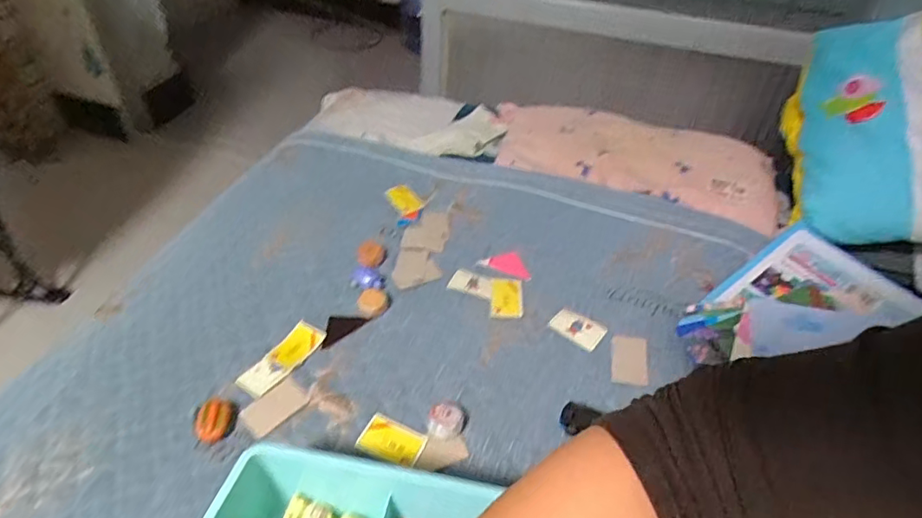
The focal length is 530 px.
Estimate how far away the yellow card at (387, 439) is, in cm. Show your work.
Endpoints: (364, 429), (419, 456)
True size ~ 5.8 cm
Apparent size = sqrt((419 - 364)**2 + (456 - 429)**2) = 61 px
Depth = focal length * true size / apparent size = 530 * 5.8 / 61 = 50.4 cm
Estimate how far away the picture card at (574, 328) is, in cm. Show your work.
Endpoints: (556, 313), (600, 342)
True size ~ 6.0 cm
Apparent size = sqrt((600 - 556)**2 + (342 - 313)**2) = 53 px
Depth = focal length * true size / apparent size = 530 * 6.0 / 53 = 60.0 cm
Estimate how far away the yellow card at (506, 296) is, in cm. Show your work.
Endpoints: (506, 278), (506, 318)
True size ~ 4.9 cm
Apparent size = 318 - 278 = 40 px
Depth = focal length * true size / apparent size = 530 * 4.9 / 40 = 64.9 cm
